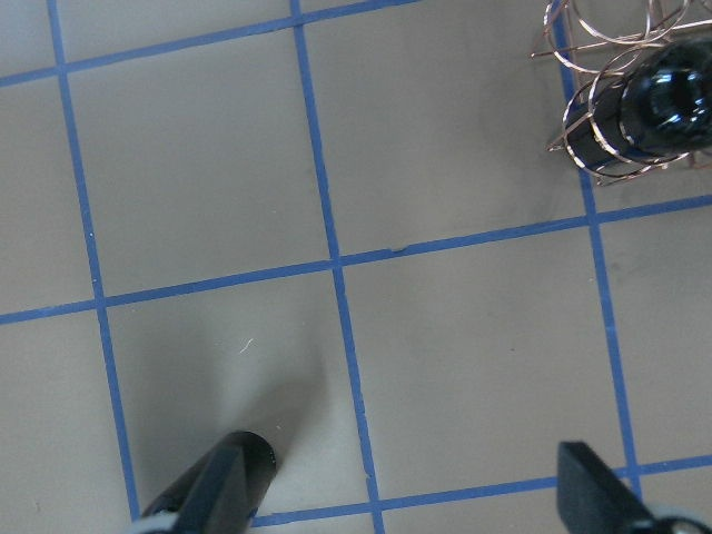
From the camera, how far is pixel (682, 393)?

18.9 inches.

Find the distance between pixel (510, 193) and the camera.

19.2 inches.

From pixel (5, 320), how far is pixel (565, 308)?

22.0 inches.

